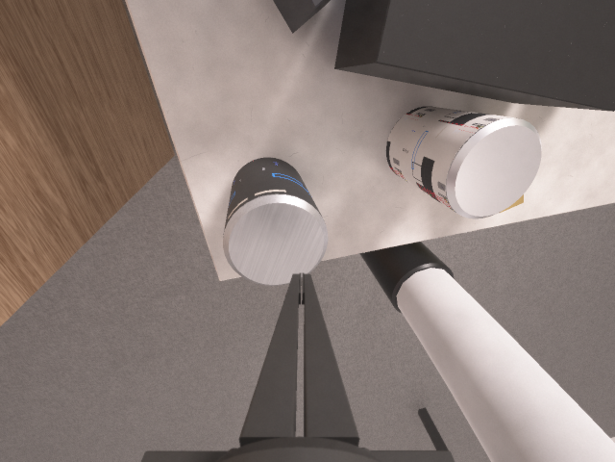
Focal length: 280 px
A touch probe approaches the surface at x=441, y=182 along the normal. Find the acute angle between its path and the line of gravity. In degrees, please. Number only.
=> 90
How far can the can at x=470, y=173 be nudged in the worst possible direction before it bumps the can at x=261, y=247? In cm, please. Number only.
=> 9.1
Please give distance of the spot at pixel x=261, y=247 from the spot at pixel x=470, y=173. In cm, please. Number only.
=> 15.4
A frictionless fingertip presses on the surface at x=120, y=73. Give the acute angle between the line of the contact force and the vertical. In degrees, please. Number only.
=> 90
